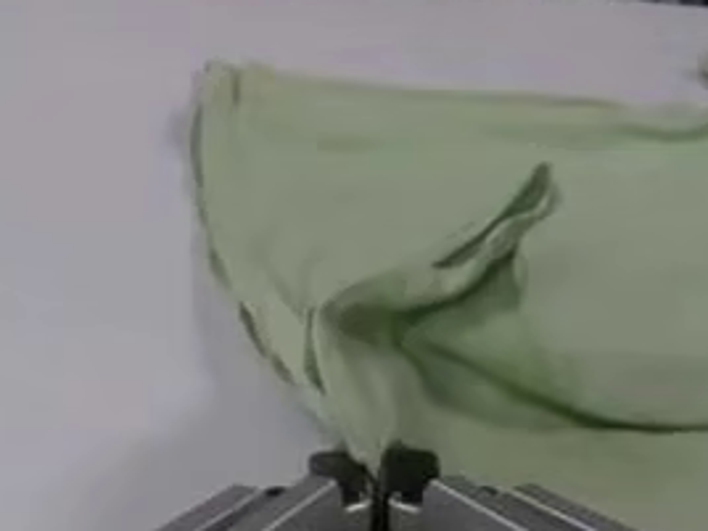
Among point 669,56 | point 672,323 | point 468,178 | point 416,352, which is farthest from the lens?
point 669,56

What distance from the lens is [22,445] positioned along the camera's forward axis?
0.857ft

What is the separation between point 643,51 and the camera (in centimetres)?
59.4

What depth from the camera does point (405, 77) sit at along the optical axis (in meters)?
0.508

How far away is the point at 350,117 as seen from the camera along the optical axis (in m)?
0.436

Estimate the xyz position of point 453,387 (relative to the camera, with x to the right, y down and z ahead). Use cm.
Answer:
(3.3, 4.1, 29.5)

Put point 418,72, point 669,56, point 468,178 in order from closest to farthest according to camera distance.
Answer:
point 468,178 < point 418,72 < point 669,56

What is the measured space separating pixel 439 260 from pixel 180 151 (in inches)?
5.65

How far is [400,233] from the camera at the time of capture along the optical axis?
1.181 ft

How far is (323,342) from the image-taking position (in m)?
0.278

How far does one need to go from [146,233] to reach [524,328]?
15.4cm

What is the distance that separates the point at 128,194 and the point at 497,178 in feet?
0.559

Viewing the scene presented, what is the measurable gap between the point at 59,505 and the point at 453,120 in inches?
11.23

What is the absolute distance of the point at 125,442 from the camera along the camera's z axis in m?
0.269

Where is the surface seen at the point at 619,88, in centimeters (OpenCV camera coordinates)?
(16.3, -10.9, 54.1)

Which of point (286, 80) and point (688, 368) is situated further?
point (286, 80)

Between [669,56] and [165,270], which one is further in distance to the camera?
[669,56]

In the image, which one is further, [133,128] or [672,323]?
[133,128]

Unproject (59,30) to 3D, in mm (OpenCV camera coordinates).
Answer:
(-167, -133, 485)

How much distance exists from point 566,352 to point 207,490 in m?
0.135

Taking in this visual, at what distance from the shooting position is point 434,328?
0.307 meters

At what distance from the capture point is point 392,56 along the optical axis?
0.525 m

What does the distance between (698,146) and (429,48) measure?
170 millimetres
